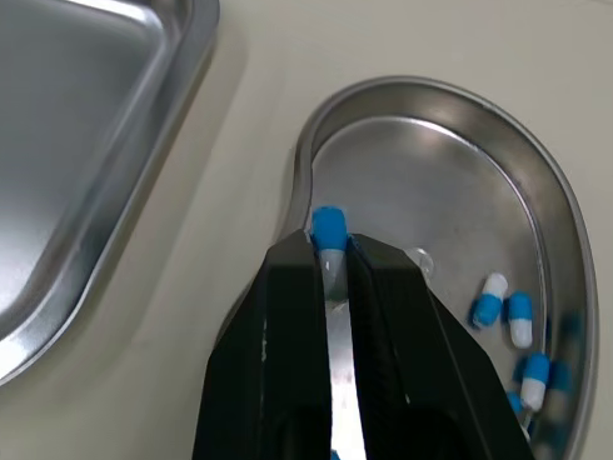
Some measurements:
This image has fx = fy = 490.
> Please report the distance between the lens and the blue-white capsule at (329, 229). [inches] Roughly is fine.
Around 4 in.
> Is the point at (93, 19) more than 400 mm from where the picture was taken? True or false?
false
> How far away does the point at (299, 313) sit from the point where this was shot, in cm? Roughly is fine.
About 7 cm from the camera.
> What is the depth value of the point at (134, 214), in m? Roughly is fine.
Approximately 0.19 m.
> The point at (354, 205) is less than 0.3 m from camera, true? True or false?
true
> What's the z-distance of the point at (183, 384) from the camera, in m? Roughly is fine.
Depth: 0.16 m.
